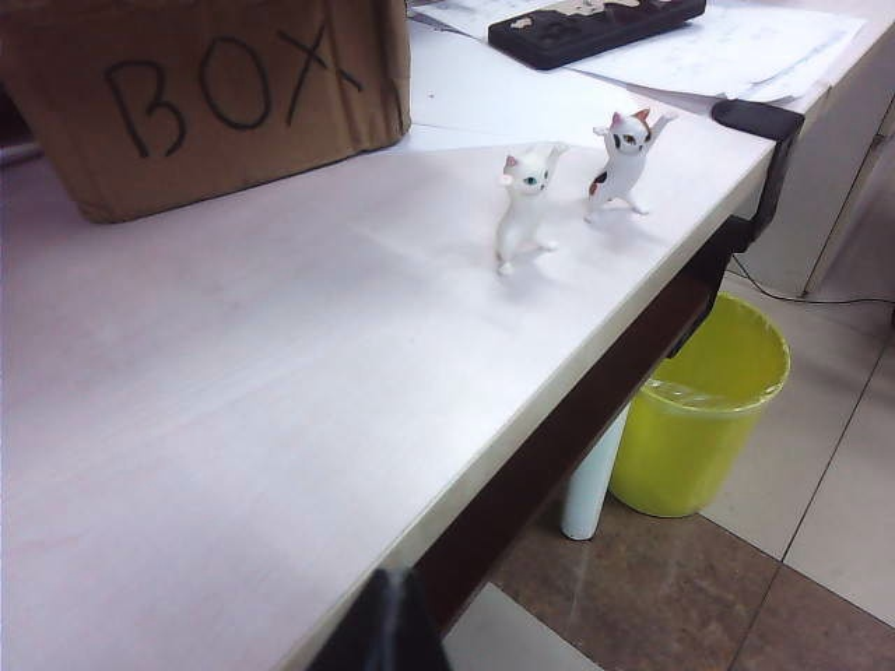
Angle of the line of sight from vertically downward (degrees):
46°
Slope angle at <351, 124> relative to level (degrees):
89°
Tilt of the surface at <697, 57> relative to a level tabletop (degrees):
0°
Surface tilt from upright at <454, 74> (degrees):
89°
